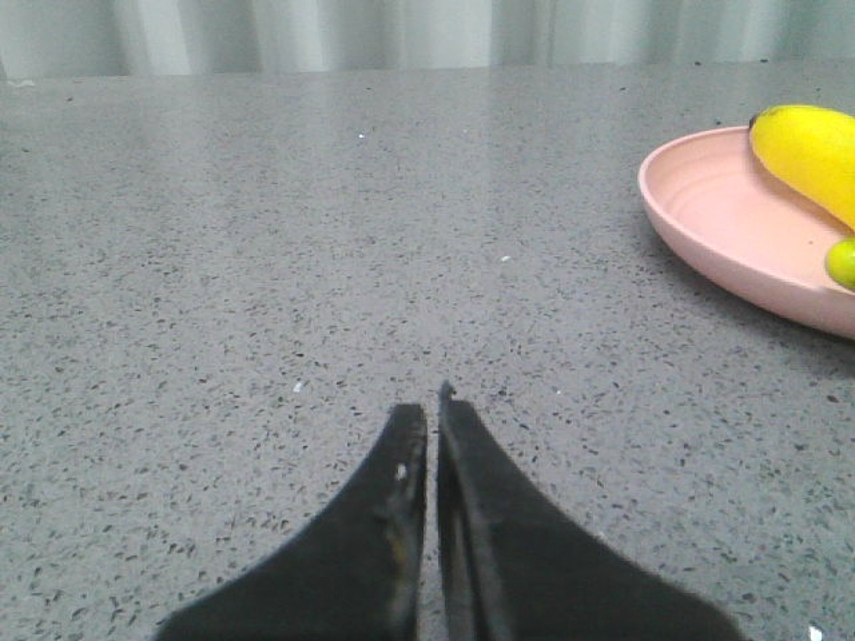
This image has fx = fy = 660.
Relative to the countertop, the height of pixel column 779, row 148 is 3 cm.
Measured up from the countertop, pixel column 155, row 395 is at 0 cm.
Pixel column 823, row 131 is 5 cm above the countertop.
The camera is 14 cm above the countertop.
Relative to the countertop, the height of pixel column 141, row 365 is 0 cm.
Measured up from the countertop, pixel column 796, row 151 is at 4 cm.
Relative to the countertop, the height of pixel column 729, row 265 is 3 cm.
